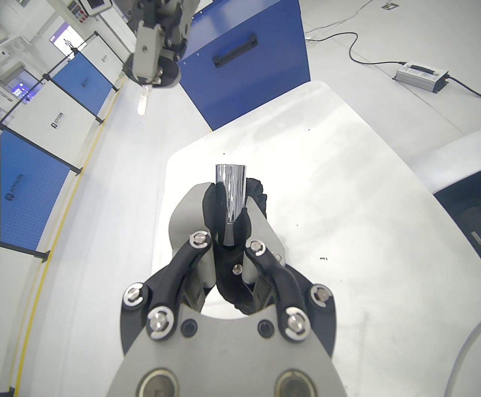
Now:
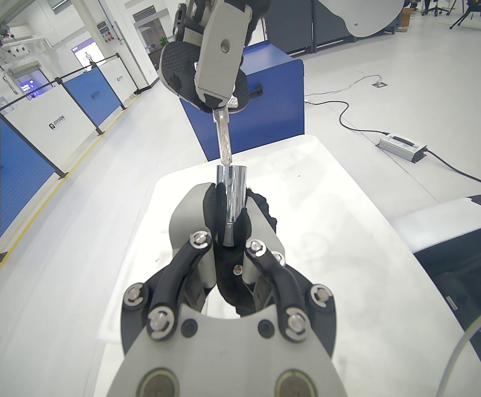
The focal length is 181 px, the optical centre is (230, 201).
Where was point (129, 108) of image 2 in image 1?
[121, 89]
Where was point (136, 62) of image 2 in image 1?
[117, 36]
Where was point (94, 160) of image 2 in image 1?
[103, 150]
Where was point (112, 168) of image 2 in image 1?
[122, 155]
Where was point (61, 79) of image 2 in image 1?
[48, 74]
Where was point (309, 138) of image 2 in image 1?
[316, 85]
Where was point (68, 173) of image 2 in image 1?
[83, 168]
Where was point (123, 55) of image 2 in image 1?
[102, 32]
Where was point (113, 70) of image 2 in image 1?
[96, 51]
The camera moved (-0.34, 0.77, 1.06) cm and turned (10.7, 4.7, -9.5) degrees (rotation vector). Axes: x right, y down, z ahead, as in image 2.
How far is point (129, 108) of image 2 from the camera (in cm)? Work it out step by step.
Same point in image 1: (121, 89)
Lens distortion: too large to triangulate
Depth ~ 457.0 cm
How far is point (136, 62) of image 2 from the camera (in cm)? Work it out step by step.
Same point in image 1: (117, 36)
Lens distortion: too large to triangulate
Depth ~ 473.4 cm
